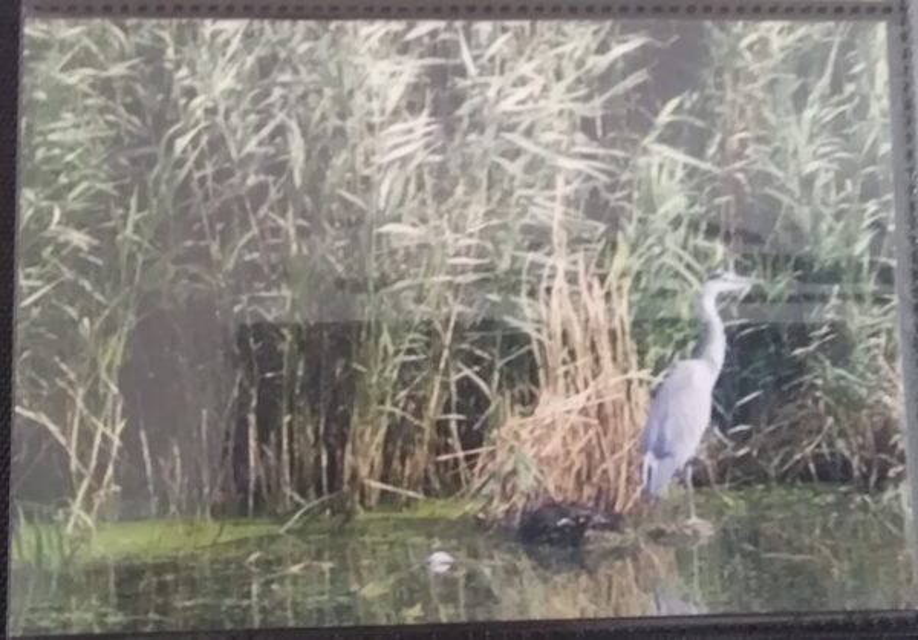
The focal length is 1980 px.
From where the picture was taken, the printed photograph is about 13.1 inches away.
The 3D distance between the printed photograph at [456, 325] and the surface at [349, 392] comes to 0.8 inches.
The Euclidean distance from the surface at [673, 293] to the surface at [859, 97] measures 1.9 inches.
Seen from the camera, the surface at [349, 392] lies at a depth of 13.0 inches.
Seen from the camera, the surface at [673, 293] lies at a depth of 13.2 inches.
